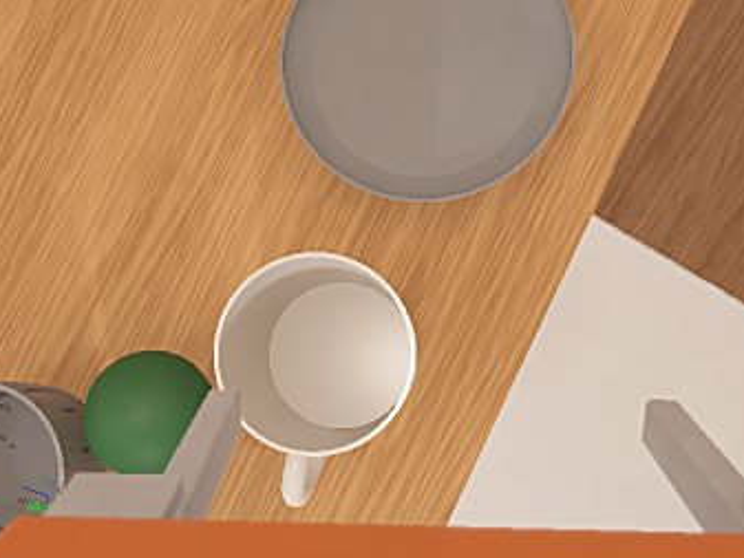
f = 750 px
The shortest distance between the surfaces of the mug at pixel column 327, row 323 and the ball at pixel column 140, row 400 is 1 inch.
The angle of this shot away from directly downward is 8 deg.
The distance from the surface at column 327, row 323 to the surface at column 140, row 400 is 4 inches.
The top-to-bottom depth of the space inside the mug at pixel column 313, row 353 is 4 inches.
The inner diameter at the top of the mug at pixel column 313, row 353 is 3 inches.
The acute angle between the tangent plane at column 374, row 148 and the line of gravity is 90 deg.
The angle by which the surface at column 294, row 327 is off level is 0 deg.
